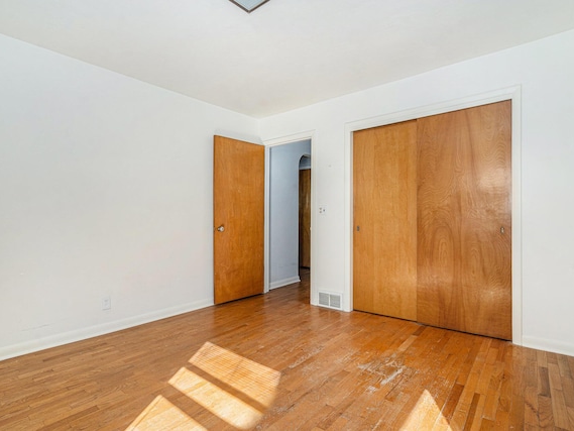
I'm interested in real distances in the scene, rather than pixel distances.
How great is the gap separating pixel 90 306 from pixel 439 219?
3429 mm

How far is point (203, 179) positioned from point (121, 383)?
237cm

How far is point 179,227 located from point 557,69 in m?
3.82

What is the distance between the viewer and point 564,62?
97.3 inches

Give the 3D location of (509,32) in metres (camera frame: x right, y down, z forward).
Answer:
(1.74, -1.43, 2.46)

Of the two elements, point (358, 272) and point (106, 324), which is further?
point (358, 272)

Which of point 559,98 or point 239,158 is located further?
point 239,158

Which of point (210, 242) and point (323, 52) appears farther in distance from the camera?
point (210, 242)

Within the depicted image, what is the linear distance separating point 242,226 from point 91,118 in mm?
2075

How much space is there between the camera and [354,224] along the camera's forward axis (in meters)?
3.71

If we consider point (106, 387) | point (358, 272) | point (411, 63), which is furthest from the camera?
point (358, 272)

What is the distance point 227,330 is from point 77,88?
265cm

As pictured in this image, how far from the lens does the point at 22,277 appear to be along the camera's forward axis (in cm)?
255

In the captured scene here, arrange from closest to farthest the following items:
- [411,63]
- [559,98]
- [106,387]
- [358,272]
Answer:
1. [106,387]
2. [559,98]
3. [411,63]
4. [358,272]

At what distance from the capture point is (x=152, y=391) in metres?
2.01

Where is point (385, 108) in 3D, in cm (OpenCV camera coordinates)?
(107, -116, 340)

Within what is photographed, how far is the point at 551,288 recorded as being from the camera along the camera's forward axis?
8.25 ft

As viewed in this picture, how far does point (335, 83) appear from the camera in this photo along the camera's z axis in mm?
3376

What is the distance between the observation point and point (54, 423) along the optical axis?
171 cm

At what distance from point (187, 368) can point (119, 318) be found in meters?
1.24

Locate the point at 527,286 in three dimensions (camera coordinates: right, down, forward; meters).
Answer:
(2.00, 0.59, 2.61)

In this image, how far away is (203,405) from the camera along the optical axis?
186 centimetres

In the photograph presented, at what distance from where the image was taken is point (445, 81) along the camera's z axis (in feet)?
9.94
